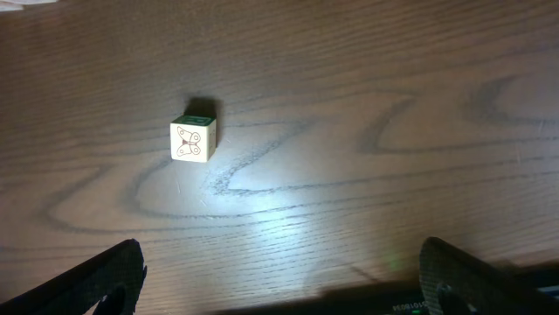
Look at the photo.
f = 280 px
<question>The spot at pixel (x=224, y=221) and the spot at pixel (x=389, y=198): distance?
[1] 16cm
[2] 23cm
[3] 34cm
[4] 50cm</question>
<answer>[1] 16cm</answer>
<question>How far is the spot at pixel (x=389, y=198) from me, looking through this camera?
[1] 53cm
[2] 27cm</question>
<answer>[2] 27cm</answer>
<question>Which one is less deep in the scene, the spot at pixel (x=224, y=221) or the spot at pixel (x=458, y=108)?
[1] the spot at pixel (x=224, y=221)
[2] the spot at pixel (x=458, y=108)</question>
<answer>[2] the spot at pixel (x=458, y=108)</answer>
<question>Tell me the distance from the viewpoint to the spot at pixel (x=166, y=86).
[1] 12cm
[2] 24cm
[3] 46cm
[4] 90cm</question>
<answer>[2] 24cm</answer>
<question>In this picture, how far from the camera is the spot at pixel (x=484, y=158)?
[1] 25cm
[2] 222cm
[3] 107cm
[4] 52cm</question>
<answer>[1] 25cm</answer>
